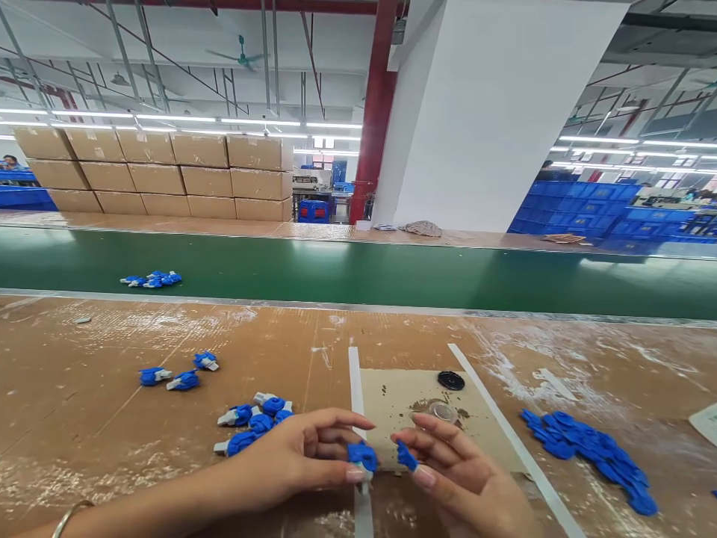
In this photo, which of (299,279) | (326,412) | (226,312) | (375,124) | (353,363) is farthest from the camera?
(375,124)

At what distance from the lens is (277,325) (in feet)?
1.430

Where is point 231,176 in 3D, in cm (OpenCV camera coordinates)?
(-77.5, -74.2, 138.0)

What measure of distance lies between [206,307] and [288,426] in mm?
382

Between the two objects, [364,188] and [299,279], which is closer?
[299,279]

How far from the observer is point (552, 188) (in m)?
1.825

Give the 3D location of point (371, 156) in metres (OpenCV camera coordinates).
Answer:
(0.082, -1.093, 1.803)

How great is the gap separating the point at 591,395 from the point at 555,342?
0.429 feet

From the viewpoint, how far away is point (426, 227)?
1.331 metres

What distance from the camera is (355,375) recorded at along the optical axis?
1.142ft

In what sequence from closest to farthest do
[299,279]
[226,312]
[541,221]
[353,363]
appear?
1. [353,363]
2. [226,312]
3. [299,279]
4. [541,221]

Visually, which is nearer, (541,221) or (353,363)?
(353,363)

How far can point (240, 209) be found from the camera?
1488 millimetres

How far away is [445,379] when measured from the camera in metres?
0.361

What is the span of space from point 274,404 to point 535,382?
383 millimetres

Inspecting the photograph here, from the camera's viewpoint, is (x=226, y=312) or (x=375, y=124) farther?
(x=375, y=124)

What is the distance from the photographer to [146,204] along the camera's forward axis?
4.927 feet

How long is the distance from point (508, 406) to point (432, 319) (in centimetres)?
21.0

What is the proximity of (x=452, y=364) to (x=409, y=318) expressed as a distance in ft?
0.451

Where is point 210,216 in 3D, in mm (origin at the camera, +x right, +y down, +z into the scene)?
(-998, -465, 1499)

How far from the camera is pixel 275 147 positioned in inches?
50.74

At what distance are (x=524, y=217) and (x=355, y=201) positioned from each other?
51.77 inches

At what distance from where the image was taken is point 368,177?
6.036 feet
